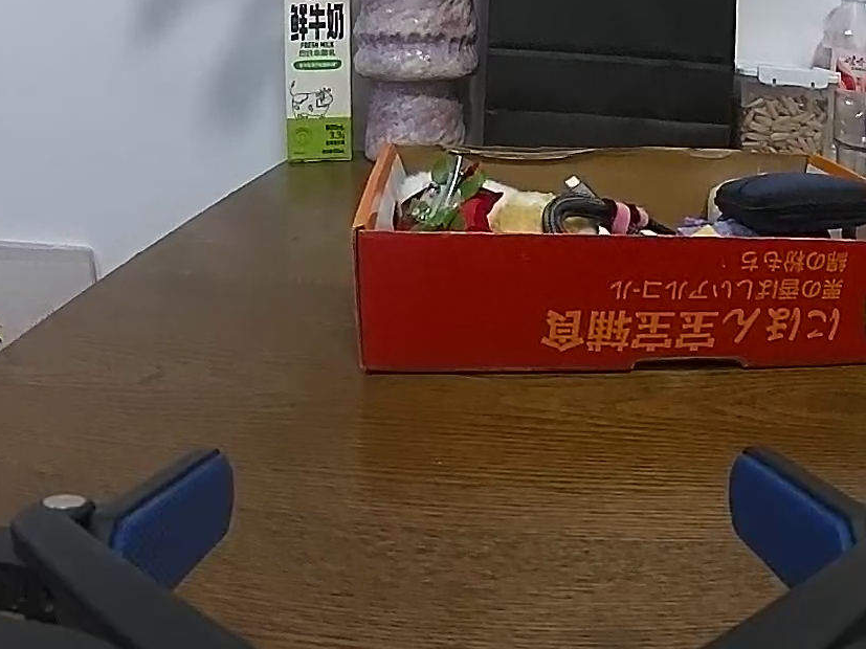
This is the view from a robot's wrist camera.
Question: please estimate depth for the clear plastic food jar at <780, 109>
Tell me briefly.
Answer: About 76.7cm from the camera.

